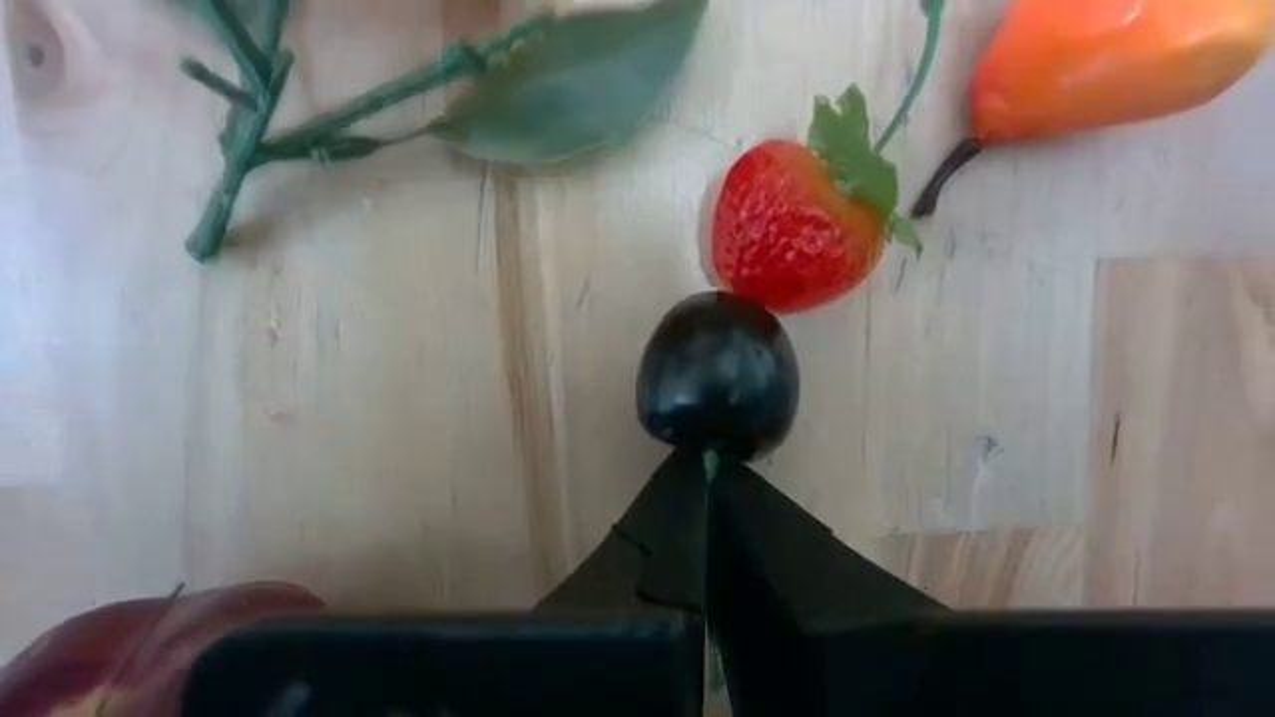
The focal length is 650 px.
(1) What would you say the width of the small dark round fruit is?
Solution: 2.4 cm
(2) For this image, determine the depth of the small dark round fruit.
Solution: 9.2 cm
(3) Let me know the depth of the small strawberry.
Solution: 9.3 cm
